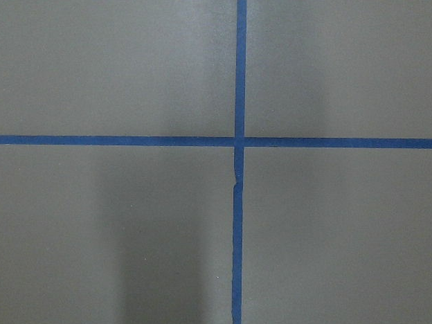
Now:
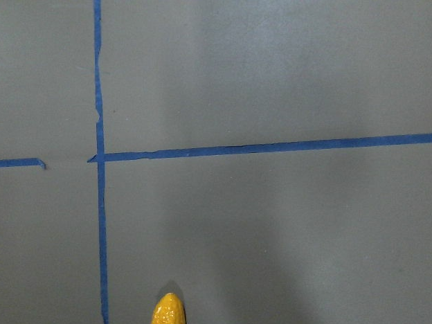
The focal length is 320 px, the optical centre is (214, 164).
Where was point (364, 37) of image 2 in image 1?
[164, 33]
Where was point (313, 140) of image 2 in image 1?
[107, 135]
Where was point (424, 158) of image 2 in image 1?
[210, 161]
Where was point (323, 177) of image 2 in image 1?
[113, 175]
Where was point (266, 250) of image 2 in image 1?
[50, 249]
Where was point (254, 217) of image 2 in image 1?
[41, 212]
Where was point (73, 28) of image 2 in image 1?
out of view
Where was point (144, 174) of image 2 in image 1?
out of view
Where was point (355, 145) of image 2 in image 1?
[147, 144]
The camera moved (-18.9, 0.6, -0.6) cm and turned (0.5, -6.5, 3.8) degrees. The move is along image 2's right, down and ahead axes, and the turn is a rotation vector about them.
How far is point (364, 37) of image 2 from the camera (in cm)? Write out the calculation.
Match in image 1: (164, 33)
Lens distortion: small
With the camera's turn undone = (164, 33) rotated by (-0.5, 6.5, -3.8) degrees = (192, 40)
Shift in x = 192 − 364 = -172 px
Pixels from centre = 192 − 214 = -22 px
Depth = (focal length × move right − pixels from centre × move ahead) / shift = (320 × (-18.9) − (-22) × (-0.6)) / (-172) = (-6048 − 13.2) / (-172) = -6061.2 / (-172) = 35.2 cm
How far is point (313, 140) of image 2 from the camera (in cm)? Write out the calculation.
Match in image 1: (107, 135)
Lens distortion: small
With the camera's turn undone = (107, 135) rotated by (-0.5, 6.5, -3.8) degrees = (145, 144)
Shift in x = 145 − 313 = -168 px
Pixels from centre = 145 − 214 = -69 px
Depth = (focal length × move right − pixels from centre × move ahead) / shift = (320 × (-18.9) − (-69) × (-0.6)) / (-168) = (-6048 − 41.4) / (-168) = -6089.4 / (-168) = 36.2 cm
